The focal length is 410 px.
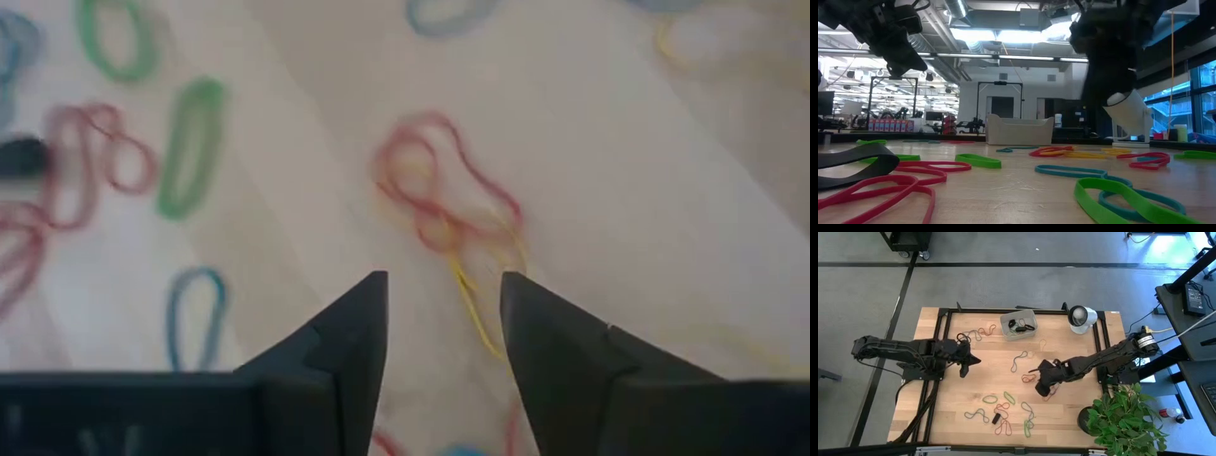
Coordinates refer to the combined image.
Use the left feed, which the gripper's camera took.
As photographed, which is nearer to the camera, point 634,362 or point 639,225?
point 634,362

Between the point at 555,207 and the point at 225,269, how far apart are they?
164mm

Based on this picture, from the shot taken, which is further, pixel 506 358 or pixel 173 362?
pixel 173 362

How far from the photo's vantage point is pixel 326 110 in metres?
0.212

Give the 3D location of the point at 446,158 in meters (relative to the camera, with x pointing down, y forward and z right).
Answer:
(-0.033, 0.196, 0.020)

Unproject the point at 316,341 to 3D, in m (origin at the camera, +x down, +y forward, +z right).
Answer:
(0.019, 0.067, -0.014)

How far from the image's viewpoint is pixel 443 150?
7.74 inches

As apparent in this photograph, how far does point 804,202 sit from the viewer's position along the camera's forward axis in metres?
0.164

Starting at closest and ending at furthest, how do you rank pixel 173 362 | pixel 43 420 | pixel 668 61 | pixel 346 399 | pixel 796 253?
1. pixel 43 420
2. pixel 346 399
3. pixel 796 253
4. pixel 668 61
5. pixel 173 362

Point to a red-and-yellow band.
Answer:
[446,202]

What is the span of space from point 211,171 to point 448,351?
0.155m

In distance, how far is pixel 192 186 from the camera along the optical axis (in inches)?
8.71

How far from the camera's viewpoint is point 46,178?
9.51 inches

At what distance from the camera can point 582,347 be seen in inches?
2.62

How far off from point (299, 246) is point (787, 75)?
0.228 meters

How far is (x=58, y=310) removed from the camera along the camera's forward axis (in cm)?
22.6

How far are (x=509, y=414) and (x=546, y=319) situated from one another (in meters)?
0.115

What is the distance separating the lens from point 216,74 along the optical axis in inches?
9.01
